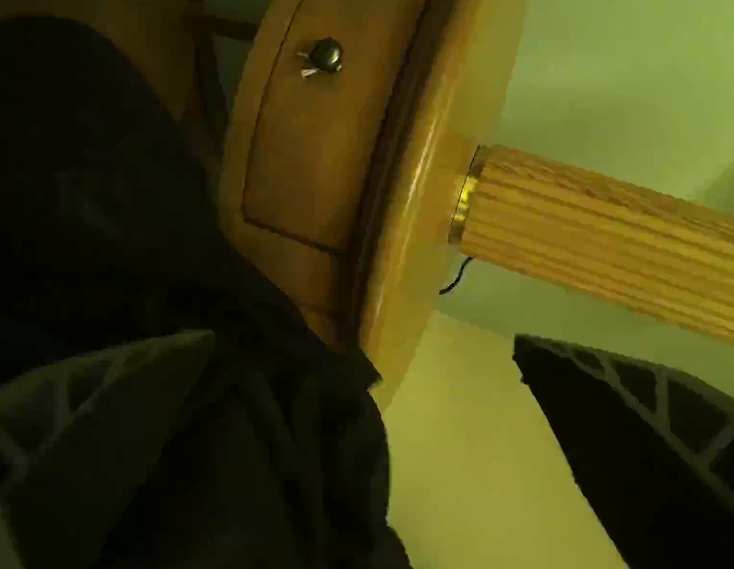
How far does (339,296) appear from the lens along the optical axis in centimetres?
29.4

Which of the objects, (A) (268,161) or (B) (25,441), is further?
(A) (268,161)

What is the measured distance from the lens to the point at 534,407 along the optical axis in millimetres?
1196

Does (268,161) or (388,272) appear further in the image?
(268,161)

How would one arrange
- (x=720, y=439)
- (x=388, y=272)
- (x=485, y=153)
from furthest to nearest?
1. (x=485, y=153)
2. (x=388, y=272)
3. (x=720, y=439)

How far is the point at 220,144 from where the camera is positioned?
1111 millimetres

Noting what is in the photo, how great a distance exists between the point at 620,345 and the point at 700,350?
18.2 cm

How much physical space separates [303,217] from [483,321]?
1083mm

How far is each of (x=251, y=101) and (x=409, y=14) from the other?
0.106m

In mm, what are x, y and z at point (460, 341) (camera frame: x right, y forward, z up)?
(256, 1293, -159)

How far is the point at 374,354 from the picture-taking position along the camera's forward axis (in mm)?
282

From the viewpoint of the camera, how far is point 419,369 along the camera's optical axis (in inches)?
48.97

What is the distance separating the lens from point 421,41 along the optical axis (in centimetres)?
23.2

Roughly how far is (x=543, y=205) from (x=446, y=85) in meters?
0.234

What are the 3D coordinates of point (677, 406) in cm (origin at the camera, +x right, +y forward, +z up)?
(5.2, 7.5, -2.1)

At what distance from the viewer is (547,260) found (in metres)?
0.432

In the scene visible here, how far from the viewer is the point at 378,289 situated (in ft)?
0.828

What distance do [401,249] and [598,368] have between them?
6.31 inches

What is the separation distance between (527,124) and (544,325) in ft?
1.959

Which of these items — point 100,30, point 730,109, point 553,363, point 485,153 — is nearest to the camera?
point 553,363

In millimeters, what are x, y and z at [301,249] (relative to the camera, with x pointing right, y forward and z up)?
(-40, 291, 21)

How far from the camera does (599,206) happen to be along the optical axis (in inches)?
15.92
